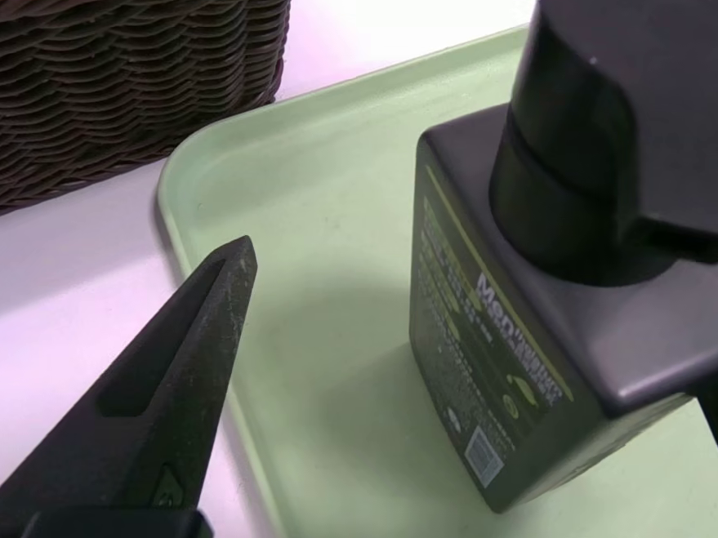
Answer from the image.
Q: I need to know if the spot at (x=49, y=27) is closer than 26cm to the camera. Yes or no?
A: Yes
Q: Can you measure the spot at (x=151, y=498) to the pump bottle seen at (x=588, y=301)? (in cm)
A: approx 6.8cm
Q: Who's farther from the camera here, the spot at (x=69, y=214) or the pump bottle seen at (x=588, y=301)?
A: The spot at (x=69, y=214), I'd say.
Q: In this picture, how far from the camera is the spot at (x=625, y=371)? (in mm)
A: 70mm or so.
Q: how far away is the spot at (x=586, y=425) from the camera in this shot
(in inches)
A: It's roughly 3.0in from the lens.
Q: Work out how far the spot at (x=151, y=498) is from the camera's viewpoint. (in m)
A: Looks like 0.074m.
